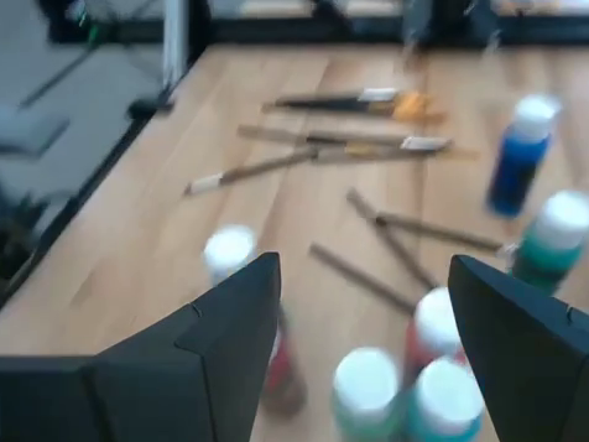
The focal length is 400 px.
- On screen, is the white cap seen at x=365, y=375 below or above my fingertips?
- below
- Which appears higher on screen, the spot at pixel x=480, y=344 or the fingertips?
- the fingertips
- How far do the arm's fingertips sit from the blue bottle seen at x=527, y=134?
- roughly 9.3 in
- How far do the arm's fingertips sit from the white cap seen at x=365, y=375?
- roughly 3.0 in
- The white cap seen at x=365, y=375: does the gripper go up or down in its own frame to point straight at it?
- down
